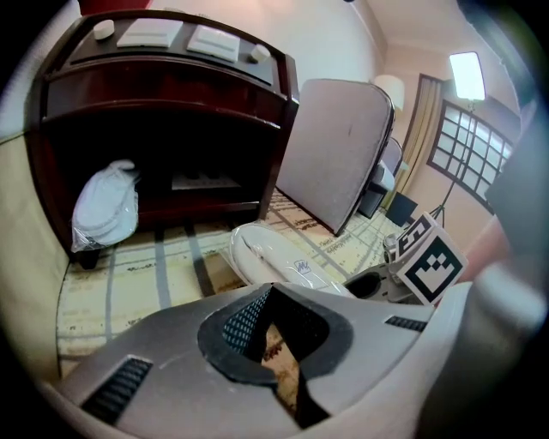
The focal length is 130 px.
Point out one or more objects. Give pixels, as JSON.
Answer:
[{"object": "dark nightstand", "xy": [171, 129]}]

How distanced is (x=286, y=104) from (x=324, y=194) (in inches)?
16.36

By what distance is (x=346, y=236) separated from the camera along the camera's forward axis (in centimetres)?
56.6

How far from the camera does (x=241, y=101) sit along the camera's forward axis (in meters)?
0.18

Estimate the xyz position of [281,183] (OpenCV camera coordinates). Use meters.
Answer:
(0.065, -0.207, 0.796)

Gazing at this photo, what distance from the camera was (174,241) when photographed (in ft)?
0.95

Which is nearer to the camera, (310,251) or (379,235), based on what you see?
(310,251)

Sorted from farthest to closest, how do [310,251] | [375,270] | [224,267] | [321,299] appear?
[310,251] > [224,267] > [375,270] > [321,299]

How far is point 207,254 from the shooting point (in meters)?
0.30

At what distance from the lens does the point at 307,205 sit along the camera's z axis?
648 mm

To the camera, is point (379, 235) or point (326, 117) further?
point (379, 235)

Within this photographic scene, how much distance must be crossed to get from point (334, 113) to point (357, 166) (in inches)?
10.60

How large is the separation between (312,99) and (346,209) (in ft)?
1.93

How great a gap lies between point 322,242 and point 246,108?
47.6 cm

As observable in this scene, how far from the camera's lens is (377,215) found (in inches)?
43.40

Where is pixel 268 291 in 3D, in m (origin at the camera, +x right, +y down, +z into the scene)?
(-0.003, 0.059, 0.094)

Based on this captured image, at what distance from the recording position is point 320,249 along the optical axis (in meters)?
0.43

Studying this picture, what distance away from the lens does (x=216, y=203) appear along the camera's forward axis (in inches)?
11.10
